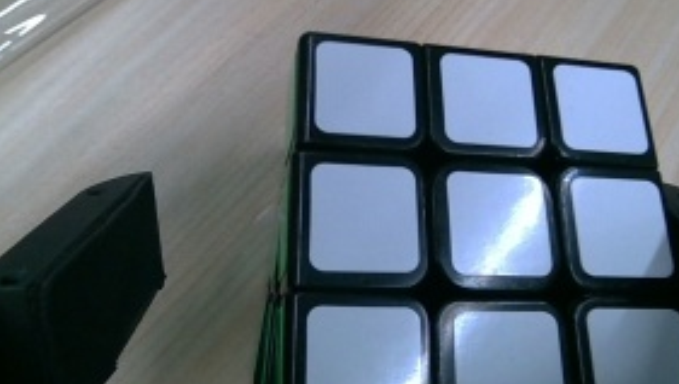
Could you tell me how far apart the spot at pixel 363,199 and the spot at pixel 431,143 really are (cm)?
Looks like 1.3 cm.

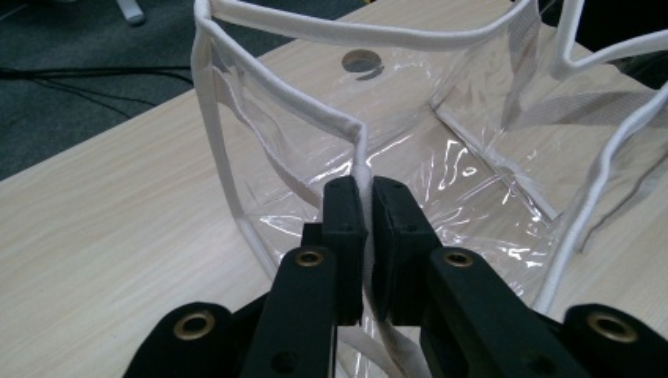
Could you tell me how far apart the spot at pixel 29,185 and the spot at pixel 7,112 really are (cm)?
Looks like 117.6 cm.

